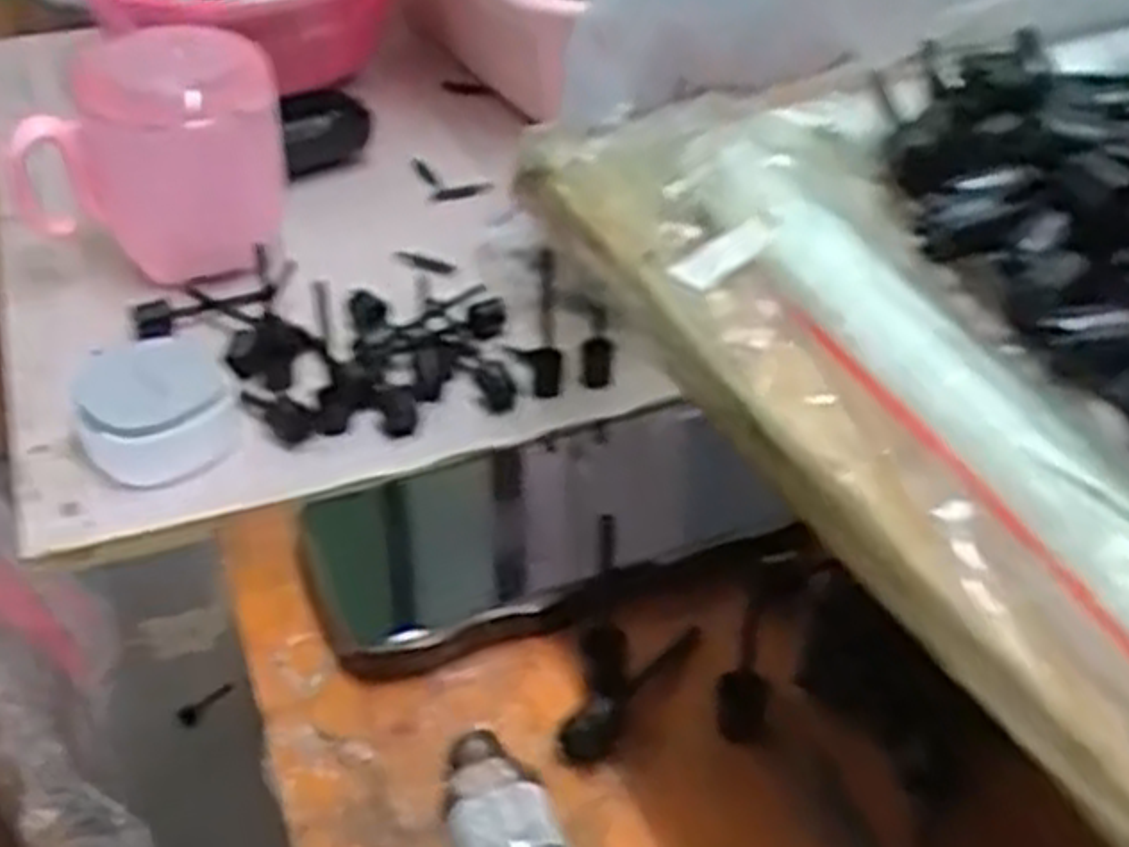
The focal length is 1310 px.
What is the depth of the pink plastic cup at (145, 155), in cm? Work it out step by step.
Opposite edges: (5, 155), (284, 155)
True size ≈ 12.0 cm
Size in pixels = 284 − 5 = 279 px
Distance = focal length × true size / size in pixels = 1310 × 12.0 / 279 = 56.3 cm
